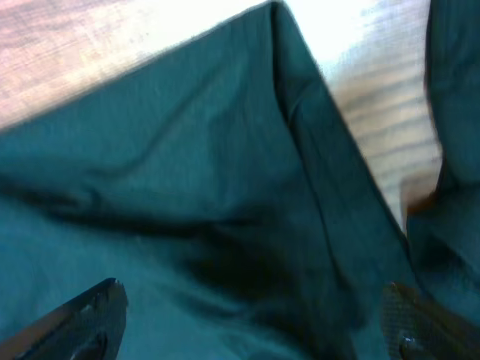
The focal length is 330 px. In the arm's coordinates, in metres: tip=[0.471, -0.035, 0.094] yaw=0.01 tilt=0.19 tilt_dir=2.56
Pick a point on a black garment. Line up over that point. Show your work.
Black garment: at (185, 186)
Spot straight below the gripper: (279, 187)
Offset right in the image ~ -0.056 m
Offset up in the image ~ -0.002 m
Image right, in the arm's axes = (cos(yaw), sin(yaw)) = (cos(0.01), sin(0.01)) = (1.000, 0.010)
Image up, in the arm's axes = (-sin(yaw), cos(yaw)) = (-0.010, 1.000)
Move = offset right * image right + offset up * image up = -0.056 * (1.000, 0.010) + (-0.002) * (-0.010, 1.000) = (-0.056, -0.003) m
New position = tip + move = (0.471, -0.035) + (-0.056, -0.003) = (0.415, -0.038) m
Distance to move = sqrt((-0.056)**2 + (-0.003)**2) = 0.056 m
Lined up before the move (within 0.02 m)? 0.056 >= 0.02, so no
